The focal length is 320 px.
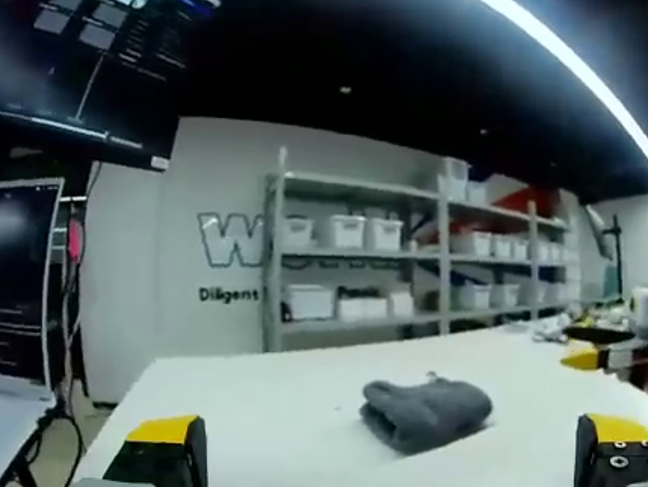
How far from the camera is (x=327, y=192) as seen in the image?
9.127 feet

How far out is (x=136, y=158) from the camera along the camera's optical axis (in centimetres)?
40.4

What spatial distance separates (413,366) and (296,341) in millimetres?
2074

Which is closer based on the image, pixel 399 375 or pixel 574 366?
pixel 574 366

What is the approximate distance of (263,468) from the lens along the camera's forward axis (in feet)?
1.233

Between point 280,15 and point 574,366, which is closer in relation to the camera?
point 574,366

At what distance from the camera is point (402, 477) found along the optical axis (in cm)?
33.7

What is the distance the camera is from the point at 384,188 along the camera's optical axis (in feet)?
8.527

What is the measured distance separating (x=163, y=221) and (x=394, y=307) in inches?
88.18

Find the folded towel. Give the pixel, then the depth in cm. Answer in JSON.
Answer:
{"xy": [425, 410], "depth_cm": 44.3}

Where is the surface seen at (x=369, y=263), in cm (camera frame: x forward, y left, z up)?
(315.8, -44.8, -20.1)

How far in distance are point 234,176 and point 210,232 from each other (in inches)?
22.37

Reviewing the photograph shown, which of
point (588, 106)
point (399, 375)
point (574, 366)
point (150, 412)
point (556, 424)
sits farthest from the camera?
point (588, 106)

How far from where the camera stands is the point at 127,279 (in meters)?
2.380

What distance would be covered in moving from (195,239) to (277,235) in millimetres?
848

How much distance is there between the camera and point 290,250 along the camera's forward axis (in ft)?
7.883

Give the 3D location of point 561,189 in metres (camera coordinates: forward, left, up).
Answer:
(4.256, -3.885, 1.033)

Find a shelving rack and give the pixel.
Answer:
(411, 257)

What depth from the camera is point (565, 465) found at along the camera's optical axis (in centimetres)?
26.4
